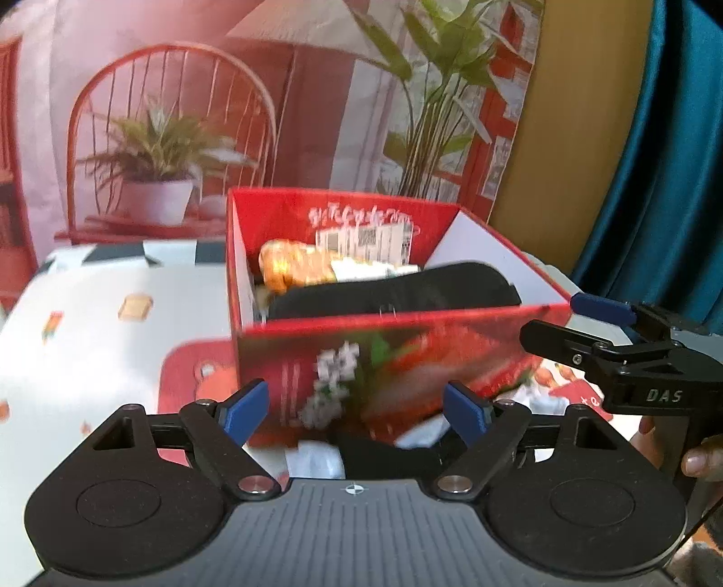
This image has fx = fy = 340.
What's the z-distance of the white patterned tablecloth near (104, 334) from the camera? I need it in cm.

Approximately 28.8 cm

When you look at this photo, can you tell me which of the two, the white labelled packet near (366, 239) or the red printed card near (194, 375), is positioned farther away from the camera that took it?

The white labelled packet

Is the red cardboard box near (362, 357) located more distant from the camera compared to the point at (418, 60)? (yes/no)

No

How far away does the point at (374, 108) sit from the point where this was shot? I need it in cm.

Approximately 54.5 cm

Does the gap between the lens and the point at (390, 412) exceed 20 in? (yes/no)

No

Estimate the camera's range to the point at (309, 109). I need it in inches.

Approximately 20.3 in

